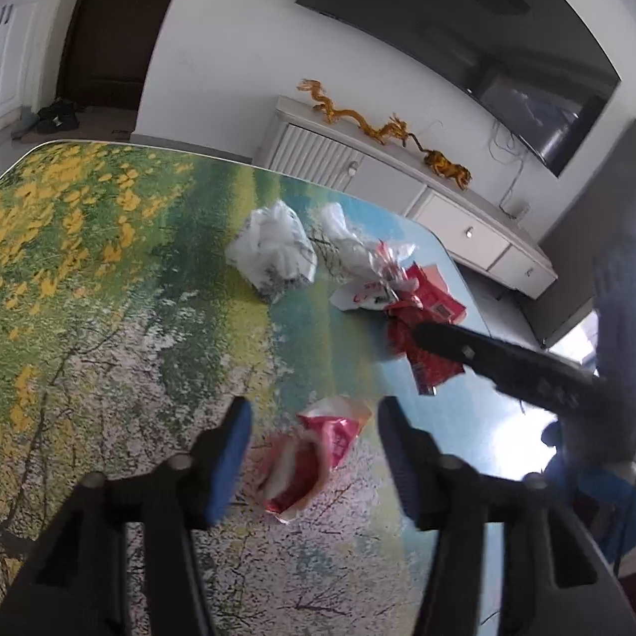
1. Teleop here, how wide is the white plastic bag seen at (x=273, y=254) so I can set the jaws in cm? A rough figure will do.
5 cm.
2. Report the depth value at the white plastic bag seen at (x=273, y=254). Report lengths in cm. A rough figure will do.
18 cm.
